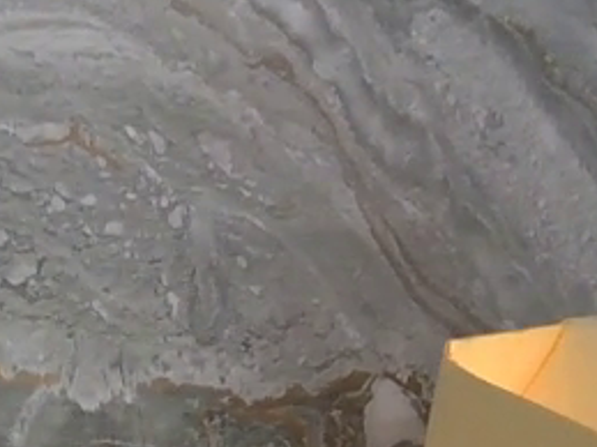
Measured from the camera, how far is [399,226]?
0.239 metres

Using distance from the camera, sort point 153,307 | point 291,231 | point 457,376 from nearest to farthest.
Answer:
point 457,376 < point 153,307 < point 291,231

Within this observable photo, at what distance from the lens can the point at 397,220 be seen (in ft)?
0.785

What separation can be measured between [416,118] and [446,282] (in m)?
0.048

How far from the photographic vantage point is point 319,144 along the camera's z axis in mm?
229

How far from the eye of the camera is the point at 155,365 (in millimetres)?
179

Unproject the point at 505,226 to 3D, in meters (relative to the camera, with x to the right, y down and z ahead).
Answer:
(0.061, 0.001, 0.270)

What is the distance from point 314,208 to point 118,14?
64 millimetres

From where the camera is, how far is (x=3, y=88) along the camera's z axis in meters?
0.176

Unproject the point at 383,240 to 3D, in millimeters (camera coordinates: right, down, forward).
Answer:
(22, 5, 234)

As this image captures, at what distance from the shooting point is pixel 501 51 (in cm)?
29.7

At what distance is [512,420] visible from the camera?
141 millimetres

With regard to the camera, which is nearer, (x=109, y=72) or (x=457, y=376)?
(x=457, y=376)

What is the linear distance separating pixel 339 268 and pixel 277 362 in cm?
3.2

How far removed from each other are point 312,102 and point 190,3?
0.131 feet

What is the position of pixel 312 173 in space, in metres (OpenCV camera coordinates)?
(0.003, -0.012, 0.224)

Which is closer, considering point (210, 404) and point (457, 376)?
point (457, 376)

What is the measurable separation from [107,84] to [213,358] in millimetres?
62

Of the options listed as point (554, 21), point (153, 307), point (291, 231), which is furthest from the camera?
point (554, 21)

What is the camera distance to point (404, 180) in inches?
9.70

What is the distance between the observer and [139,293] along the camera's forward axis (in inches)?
7.17

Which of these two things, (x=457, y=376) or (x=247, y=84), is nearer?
(x=457, y=376)

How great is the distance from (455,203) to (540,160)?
0.165 feet
